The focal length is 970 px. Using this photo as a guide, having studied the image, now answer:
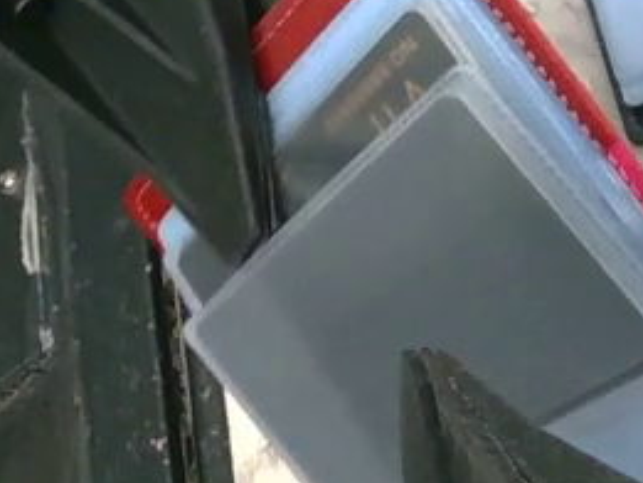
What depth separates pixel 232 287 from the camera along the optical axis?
0.629 feet

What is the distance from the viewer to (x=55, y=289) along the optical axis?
17.11 inches

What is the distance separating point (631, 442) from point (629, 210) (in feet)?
0.12

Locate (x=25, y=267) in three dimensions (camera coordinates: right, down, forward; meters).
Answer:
(-0.138, 0.012, 0.445)

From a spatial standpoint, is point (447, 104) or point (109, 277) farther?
point (109, 277)

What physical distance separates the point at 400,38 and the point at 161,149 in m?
0.06

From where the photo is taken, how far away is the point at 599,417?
15.7 centimetres

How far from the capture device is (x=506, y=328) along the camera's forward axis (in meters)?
0.16

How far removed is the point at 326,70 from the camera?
0.567ft

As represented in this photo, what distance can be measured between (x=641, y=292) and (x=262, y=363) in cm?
7.7

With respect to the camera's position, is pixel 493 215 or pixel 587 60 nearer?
pixel 493 215

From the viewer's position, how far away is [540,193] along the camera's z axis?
0.491 ft

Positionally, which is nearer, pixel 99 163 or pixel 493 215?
pixel 493 215

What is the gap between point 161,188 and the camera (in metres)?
0.20

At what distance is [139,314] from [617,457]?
28.1 cm

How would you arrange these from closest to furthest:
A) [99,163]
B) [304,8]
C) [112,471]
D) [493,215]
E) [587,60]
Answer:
[493,215]
[304,8]
[587,60]
[112,471]
[99,163]

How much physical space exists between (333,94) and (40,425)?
0.08m

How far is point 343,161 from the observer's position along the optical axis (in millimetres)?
174

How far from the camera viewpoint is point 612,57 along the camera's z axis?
31.1 centimetres

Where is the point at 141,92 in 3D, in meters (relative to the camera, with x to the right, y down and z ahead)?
(-0.036, -0.030, 0.194)

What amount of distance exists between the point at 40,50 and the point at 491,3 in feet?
0.32

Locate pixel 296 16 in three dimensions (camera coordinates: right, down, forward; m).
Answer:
(-0.005, -0.041, 0.177)

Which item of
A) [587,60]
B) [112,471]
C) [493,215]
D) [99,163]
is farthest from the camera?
[99,163]
